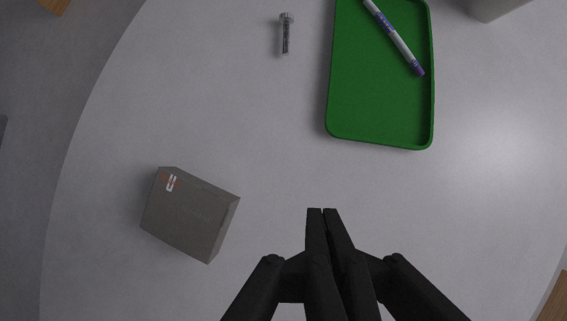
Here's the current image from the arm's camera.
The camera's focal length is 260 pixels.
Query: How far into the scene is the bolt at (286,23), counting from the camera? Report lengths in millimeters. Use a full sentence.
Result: The bolt at (286,23) has a depth from the camera of 210 millimeters.
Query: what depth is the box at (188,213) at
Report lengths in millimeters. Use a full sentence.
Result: The box at (188,213) has a depth from the camera of 186 millimeters.
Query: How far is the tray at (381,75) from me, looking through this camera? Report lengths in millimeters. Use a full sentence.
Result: As far as I can tell, the tray at (381,75) is 212 millimeters from the camera.
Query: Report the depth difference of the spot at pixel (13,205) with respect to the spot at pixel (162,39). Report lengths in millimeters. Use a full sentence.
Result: The distance from the camera to the spot at pixel (13,205) exceeds that to the spot at pixel (162,39) by 654 millimeters.
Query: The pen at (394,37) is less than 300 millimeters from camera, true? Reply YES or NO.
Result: YES
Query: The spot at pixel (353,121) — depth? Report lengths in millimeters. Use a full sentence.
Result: The photo places the spot at pixel (353,121) at a depth of 212 millimeters.
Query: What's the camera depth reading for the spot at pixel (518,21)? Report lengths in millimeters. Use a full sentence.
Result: The spot at pixel (518,21) has a depth from the camera of 209 millimeters.
